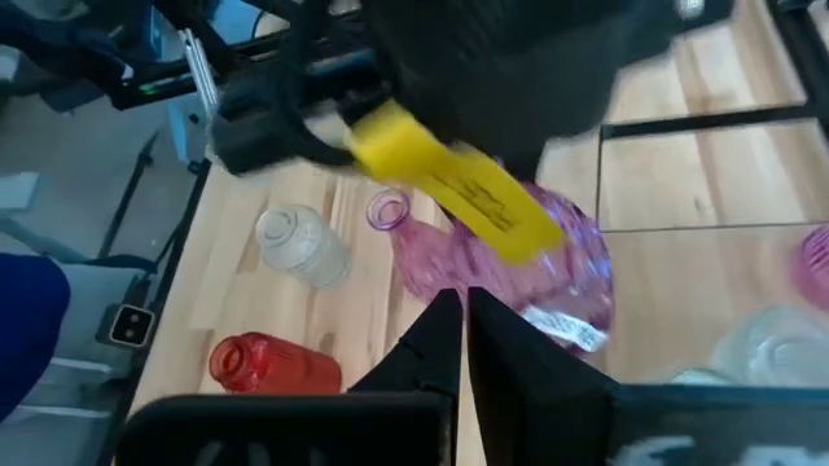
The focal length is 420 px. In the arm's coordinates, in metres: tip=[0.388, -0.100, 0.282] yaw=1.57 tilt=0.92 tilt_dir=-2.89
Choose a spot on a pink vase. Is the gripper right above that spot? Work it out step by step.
Pink vase: at (424, 267)
Spot straight below the gripper: (543, 420)
Offset right in the picture ~ -0.083 m
Offset up in the picture ~ 0.123 m
Picture right, in the arm's axes = (cos(yaw), sin(yaw)) = (cos(1.57), sin(1.57)) = (0.001, 1.000)
Picture up, in the arm's axes = (-sin(yaw), cos(yaw)) = (-1.000, 0.001)
Move = offset right * picture right + offset up * picture up = -0.083 * (0.001, 1.000) + 0.123 * (-1.000, 0.001) = (-0.123, -0.083) m
Goal = tip + move = (0.388, -0.100) + (-0.123, -0.083) = (0.265, -0.183) m
Distance to move = sqrt((-0.123)**2 + (-0.083)**2) = 0.148 m
Lined up (within 0.02 m)? 0.148 >= 0.02, so no
